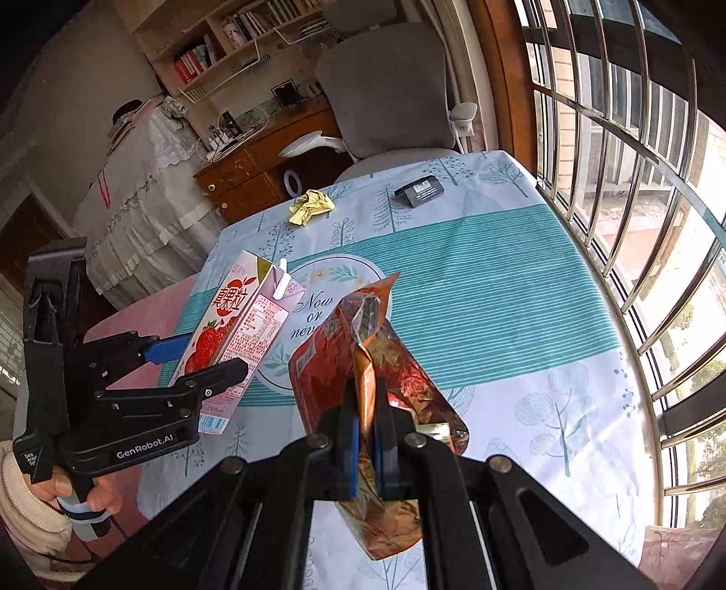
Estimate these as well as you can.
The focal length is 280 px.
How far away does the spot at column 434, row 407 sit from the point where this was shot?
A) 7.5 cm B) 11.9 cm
B
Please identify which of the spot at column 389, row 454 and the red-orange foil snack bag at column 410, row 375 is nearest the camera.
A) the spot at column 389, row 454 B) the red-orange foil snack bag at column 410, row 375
A
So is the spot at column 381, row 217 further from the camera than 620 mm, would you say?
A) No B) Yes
A
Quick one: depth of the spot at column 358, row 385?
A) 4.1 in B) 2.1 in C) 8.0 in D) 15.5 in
A
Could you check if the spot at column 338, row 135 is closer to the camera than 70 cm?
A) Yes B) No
B
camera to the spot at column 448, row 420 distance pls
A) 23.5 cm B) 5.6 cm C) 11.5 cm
C
